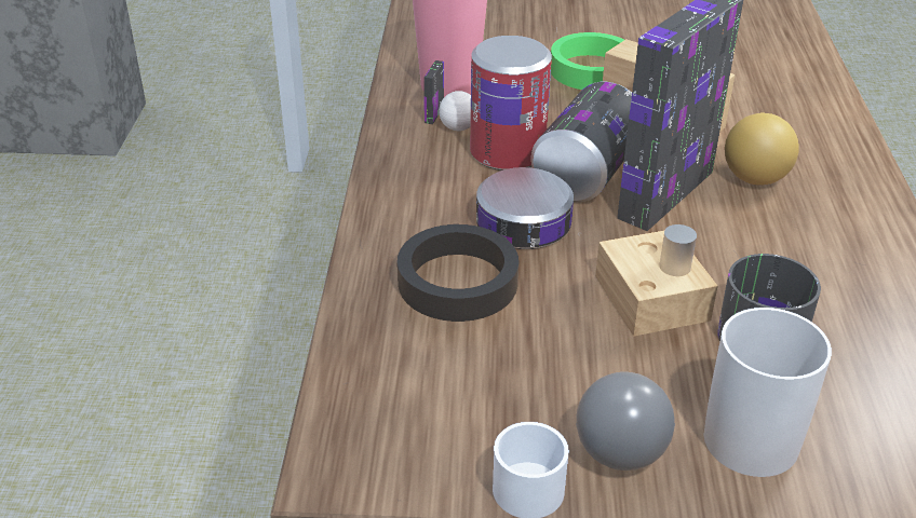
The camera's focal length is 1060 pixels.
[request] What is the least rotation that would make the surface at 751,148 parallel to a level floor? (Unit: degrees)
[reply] 63 deg
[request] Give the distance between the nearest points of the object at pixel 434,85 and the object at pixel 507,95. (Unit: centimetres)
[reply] 5 centimeters
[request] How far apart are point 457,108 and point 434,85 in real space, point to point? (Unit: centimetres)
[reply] 4 centimeters
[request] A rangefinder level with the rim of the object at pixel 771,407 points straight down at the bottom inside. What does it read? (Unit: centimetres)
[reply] 9 centimeters
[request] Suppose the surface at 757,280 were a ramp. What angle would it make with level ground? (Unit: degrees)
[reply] 90 deg
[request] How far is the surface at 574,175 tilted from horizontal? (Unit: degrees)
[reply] 90 deg
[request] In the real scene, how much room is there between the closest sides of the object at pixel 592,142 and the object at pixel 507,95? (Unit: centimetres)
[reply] 1 centimeter
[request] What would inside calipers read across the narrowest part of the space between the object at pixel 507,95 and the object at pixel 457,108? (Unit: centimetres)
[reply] 1 centimeter
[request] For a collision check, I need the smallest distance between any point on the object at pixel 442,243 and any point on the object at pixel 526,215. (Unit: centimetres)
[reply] 1 centimeter
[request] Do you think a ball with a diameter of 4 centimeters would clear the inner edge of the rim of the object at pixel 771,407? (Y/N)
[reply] Y
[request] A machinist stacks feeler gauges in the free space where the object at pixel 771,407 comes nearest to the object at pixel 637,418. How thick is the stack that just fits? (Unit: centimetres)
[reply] 3 centimeters
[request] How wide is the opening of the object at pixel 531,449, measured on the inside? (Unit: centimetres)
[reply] 4 centimeters
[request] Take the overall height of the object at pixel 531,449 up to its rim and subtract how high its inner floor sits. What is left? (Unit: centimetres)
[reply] 4 centimeters
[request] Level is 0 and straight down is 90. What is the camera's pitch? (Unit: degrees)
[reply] 37 deg
